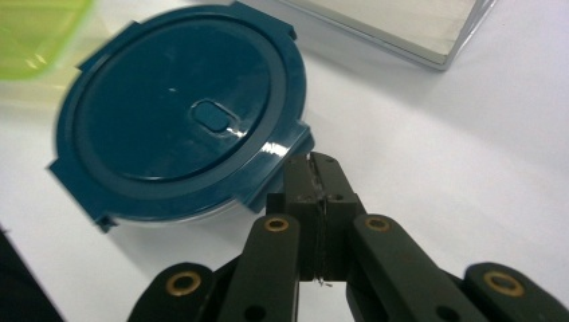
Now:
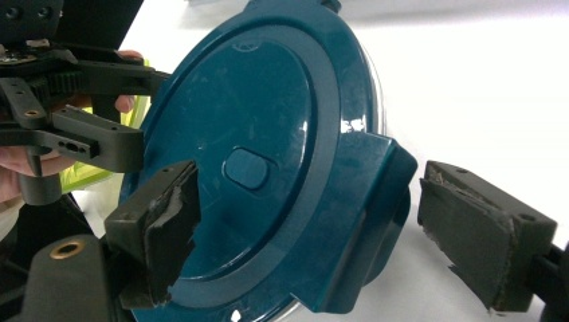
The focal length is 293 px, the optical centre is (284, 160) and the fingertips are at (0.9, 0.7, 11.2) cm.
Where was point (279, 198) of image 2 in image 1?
[233, 140]
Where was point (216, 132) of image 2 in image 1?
[188, 83]
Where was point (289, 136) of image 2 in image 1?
[248, 106]
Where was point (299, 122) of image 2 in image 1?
[257, 100]
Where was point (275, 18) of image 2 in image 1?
[253, 25]
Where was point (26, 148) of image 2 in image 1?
out of view
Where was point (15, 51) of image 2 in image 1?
out of view
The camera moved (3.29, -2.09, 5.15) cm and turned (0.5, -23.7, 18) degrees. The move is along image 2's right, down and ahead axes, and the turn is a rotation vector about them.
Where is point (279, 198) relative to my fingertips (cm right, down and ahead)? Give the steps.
In image 1: (233, 140)
Lens distortion: small
With the camera's turn undone = (233, 140) rotated by (-0.5, 23.7, -18) degrees = (351, 140)
Disparity in x = 351 - 279 = 72 px
Pixels from centre = 351 - 284 = 67 px
Depth = (focal length * move right - pixels from centre * move ahead) / disparity = (293 * 3.29 - 67 * 5.15) / 72 = (963.97 - 345.05) / 72 = 618.92 / 72 = 8.6 cm
Right of the camera = (x - centre x) * depth / focal length = (279 - 284) * 8.6 / 293 = -0.1 cm
Down from the camera = (y - centre y) * depth / focal length = (198 - 160) * 8.6 / 293 = 1.1 cm
From the fingertips = (right, down, depth) - fingertips = (-0.1, 1.1, 8.6) - (0.9, 0.7, 11.2) = (-1.0, 0.4, -2.6) cm
Between the fingers? maybe
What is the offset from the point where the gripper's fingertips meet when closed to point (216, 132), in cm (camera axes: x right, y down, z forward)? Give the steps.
In image 1: (188, 83)
Lens distortion: small
With the camera's turn undone = (188, 83) rotated by (-0.5, 23.7, -18) degrees = (293, 103)
Disparity in x = 293 - 216 = 77 px
Pixels from centre = 293 - 284 = 9 px
Depth = (focal length * move right - pixels from centre * move ahead) / disparity = (293 * 3.29 - 9 * 5.15) / 77 = (963.97 - 46.35) / 77 = 917.62 / 77 = 11.9 cm
Right of the camera = (x - centre x) * depth / focal length = (216 - 284) * 11.9 / 293 = -2.8 cm
Down from the camera = (y - centre y) * depth / focal length = (132 - 160) * 11.9 / 293 = -1.1 cm
From the fingertips = (right, down, depth) - fingertips = (-2.8, -1.1, 11.9) - (0.9, 0.7, 11.2) = (-3.7, -1.8, 0.7) cm
Between the fingers? maybe
